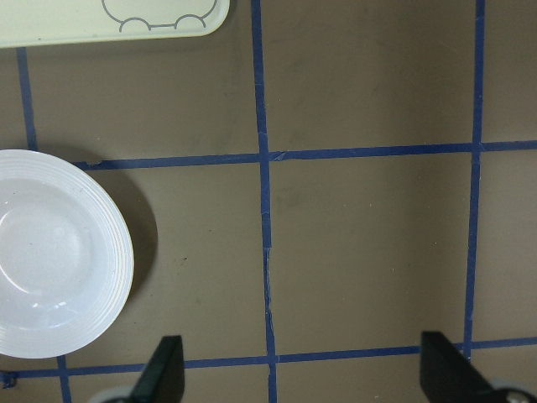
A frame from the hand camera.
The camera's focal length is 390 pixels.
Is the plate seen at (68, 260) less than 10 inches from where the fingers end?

Nope.

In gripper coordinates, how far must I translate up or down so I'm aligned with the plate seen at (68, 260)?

1.5 inches down.

